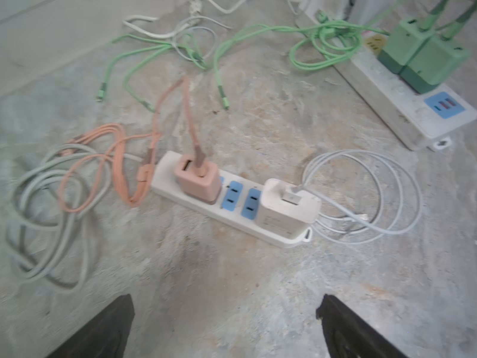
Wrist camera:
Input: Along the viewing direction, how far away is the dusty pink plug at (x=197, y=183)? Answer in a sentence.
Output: The estimated depth of the dusty pink plug at (x=197, y=183) from the camera is 0.186 metres.
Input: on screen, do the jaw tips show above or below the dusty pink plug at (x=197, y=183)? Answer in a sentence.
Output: The jaw tips appear below the dusty pink plug at (x=197, y=183) in the shot.
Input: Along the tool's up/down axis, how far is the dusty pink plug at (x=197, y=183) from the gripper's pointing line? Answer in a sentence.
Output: To line the gripper up with the dusty pink plug at (x=197, y=183) in its own frame, it must move 0.007 metres up.
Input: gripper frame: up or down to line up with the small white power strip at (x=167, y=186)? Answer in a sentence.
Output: In gripper coordinates, pointing straight at the small white power strip at (x=167, y=186) requires the gripper to move down.
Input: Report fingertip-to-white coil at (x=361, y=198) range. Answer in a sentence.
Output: Right now, the white coil at (x=361, y=198) is 0.221 metres from the gripper tips.
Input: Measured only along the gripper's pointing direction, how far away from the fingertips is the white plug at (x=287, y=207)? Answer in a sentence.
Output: Measured along the approach axis, the fingertips are short of the white plug at (x=287, y=207) by 0.075 metres.
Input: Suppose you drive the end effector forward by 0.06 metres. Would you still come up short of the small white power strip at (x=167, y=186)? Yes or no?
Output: yes
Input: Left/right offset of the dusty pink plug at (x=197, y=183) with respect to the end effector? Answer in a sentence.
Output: Compared with the fingertips, the dusty pink plug at (x=197, y=183) sits off to the side by 0.028 metres left.
